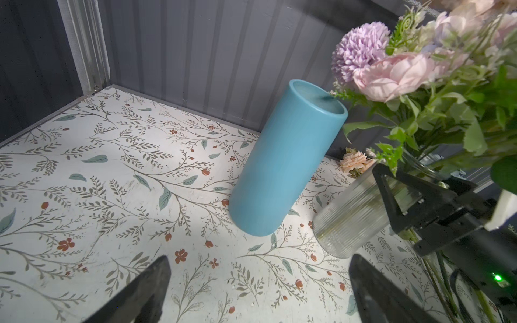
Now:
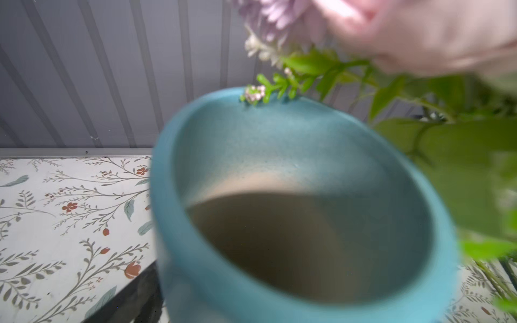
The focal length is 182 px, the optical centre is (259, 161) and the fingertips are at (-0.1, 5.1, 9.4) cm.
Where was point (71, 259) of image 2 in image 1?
[175, 155]
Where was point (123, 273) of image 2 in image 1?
[201, 171]
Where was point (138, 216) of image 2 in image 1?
[209, 149]
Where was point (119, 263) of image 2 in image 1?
[199, 166]
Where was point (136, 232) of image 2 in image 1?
[208, 156]
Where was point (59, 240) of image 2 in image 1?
[169, 145]
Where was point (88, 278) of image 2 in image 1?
[184, 166]
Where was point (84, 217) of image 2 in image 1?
[180, 139]
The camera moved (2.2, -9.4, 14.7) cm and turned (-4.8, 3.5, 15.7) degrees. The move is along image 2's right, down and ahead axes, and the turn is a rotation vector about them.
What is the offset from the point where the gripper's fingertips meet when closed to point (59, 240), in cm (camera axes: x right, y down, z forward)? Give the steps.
Same point in image 1: (169, 145)
Lens distortion: small
Without the rotation = (169, 145) rotated by (4.8, -3.5, -15.7) degrees = (151, 157)
Parallax in x = 151 - 59 = 92 px
Pixels from centre = 151 - 259 = -108 px
Depth = (focal length * move right - pixels from centre * move ahead) / parallax = (182 * 2.2 - (-108) * 14.7) / 92 = (400.4 - (-1587.6)) / 92 = 1988 / 92 = 21.6 cm
Right of the camera ~ -23.9 cm
Down from the camera ~ 8.9 cm
From the fingertips = (right, down, depth) - fingertips = (-23.9, 8.9, 21.6) - (-0.1, 5.1, 9.4) = (-23.8, 3.8, 12.2) cm
Between the fingers? no
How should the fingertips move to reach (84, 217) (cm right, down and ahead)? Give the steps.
Same point in image 1: (180, 139)
Lens distortion: small
Without the rotation = (180, 139) rotated by (4.8, -3.5, -15.7) degrees = (160, 147)
Parallax in x = 160 - 84 = 76 px
Pixels from centre = 160 - 259 = -99 px
Depth = (focal length * move right - pixels from centre * move ahead) / parallax = (182 * 2.2 - (-99) * 14.7) / 76 = (400.4 - (-1455.3)) / 76 = 1855.7 / 76 = 24.4 cm
Right of the camera ~ -23.6 cm
Down from the camera ~ 7.1 cm
From the fingertips = (right, down, depth) - fingertips = (-23.6, 7.1, 24.4) - (-0.1, 5.1, 9.4) = (-23.5, 2.0, 15.0) cm
Between the fingers? no
